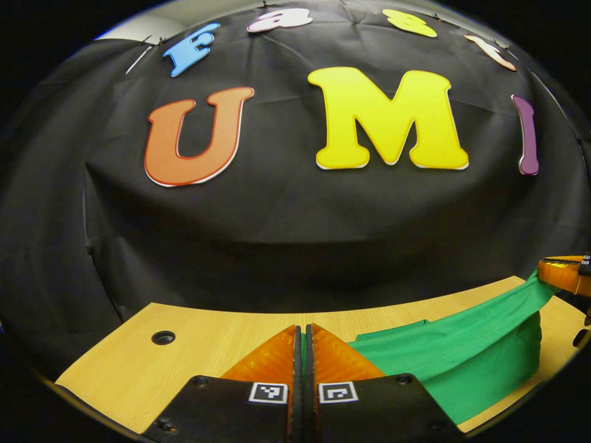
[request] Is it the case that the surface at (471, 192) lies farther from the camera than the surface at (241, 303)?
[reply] No.
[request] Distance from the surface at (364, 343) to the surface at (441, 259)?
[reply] 33.0 cm.
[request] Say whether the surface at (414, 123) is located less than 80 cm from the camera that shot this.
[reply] Yes.
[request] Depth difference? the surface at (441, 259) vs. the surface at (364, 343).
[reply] 15.2 cm.
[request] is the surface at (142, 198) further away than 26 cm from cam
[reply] Yes.
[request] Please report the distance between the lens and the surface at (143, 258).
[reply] 49.8 cm.
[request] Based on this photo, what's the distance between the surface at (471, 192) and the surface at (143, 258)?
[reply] 97.9 cm.
